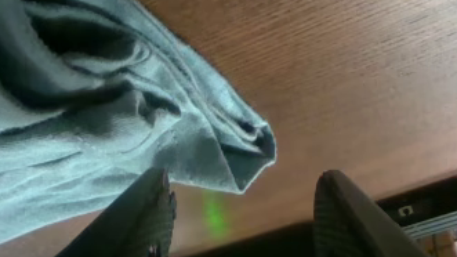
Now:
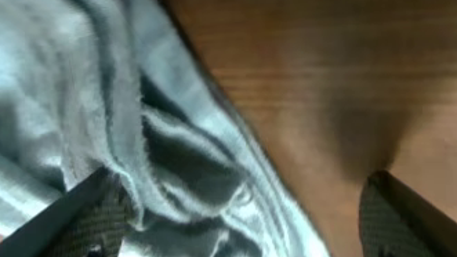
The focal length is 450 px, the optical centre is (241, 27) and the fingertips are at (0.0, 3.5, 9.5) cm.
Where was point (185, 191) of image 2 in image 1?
[89, 59]
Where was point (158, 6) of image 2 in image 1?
out of view
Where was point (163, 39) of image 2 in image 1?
out of view
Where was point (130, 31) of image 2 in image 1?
out of view
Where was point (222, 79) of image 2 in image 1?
out of view
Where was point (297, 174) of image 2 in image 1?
[180, 18]
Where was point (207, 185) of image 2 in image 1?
[108, 49]
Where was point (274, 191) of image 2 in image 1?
[167, 39]
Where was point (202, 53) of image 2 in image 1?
out of view
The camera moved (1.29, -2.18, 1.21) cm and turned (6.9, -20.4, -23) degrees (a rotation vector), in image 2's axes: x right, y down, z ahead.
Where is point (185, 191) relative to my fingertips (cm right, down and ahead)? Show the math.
In image 1: (89, 59)
Lens distortion: small
Without the rotation = (89, 59) rotated by (-6.9, 20.4, 23) degrees = (239, 82)
Disparity in y = 82 − 191 = -109 px
Pixels from centre = 82 − 27 = 55 px
Depth = (focal length × move down − pixels from centre × move ahead) ÷ disparity = (450 × (-2.18) − 55 × 1.21) ÷ (-109) = (-981 − 66.55) ÷ (-109) = -1047.55 ÷ (-109) = 9.6 cm
Right of the camera = (x − centre x) × depth ÷ focal length = (185 − 241) × 9.6 ÷ 450 = -1.2 cm
Down from the camera = (y − centre y) × depth ÷ focal length = (191 − 27) × 9.6 ÷ 450 = 3.5 cm
From the fingertips = (right, down, depth) − fingertips = (-1.2, 3.5, 9.6) − (0.0, 3.5, 9.5) = (-1.2, 0.0, 0.1) cm
Would closing now pinch that exact spot? yes
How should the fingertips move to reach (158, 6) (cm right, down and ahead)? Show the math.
In image 1: out of view, so can't triangulate
Depth by eye ≈ 8.0 cm
Right of the camera = (x − centre x) × depth ÷ focal length = (158 − 241) × 8.0 ÷ 450 = -1.5 cm
Down from the camera = (y − centre y) × depth ÷ focal length = (6 − 27) × 8.0 ÷ 450 = -0.4 cm
From the fingertips = (right, down, depth) − fingertips = (-1.5, -0.4, 8.0) − (0.0, 3.5, 9.5) = (-1.5, -3.9, -1.5) cm
Would closing now pinch that exact spot? no
